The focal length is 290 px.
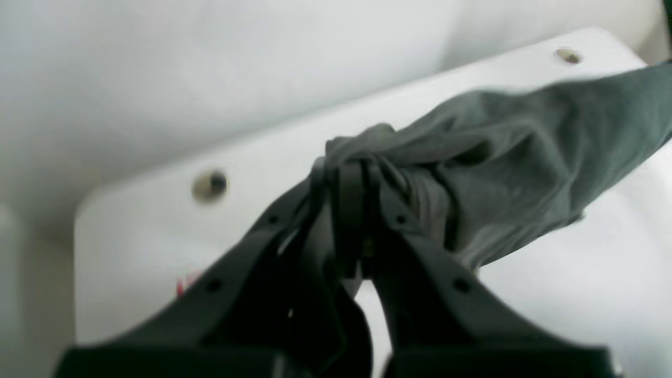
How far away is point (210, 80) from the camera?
484mm

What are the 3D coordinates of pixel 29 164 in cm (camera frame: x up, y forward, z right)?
(4.7, 47.2, -52.9)

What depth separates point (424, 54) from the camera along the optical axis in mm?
622

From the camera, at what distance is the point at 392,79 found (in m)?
0.636

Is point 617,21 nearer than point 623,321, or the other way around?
point 623,321

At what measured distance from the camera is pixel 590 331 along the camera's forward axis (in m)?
0.377

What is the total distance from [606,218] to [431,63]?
0.448 metres

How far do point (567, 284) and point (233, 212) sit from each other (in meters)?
0.530

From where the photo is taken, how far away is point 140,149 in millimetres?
527

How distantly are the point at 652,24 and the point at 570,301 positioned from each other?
3.406 feet

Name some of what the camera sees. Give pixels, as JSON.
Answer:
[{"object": "t-shirt", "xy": [525, 147]}]

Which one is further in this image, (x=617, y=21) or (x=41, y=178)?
(x=617, y=21)

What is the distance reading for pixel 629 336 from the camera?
0.371m

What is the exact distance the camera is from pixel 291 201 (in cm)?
9.8

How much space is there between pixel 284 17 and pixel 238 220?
13.35 inches

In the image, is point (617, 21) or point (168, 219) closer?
point (168, 219)

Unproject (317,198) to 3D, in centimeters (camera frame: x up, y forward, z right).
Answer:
(-0.2, 9.9, -0.8)

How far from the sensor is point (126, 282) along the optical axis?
0.435m
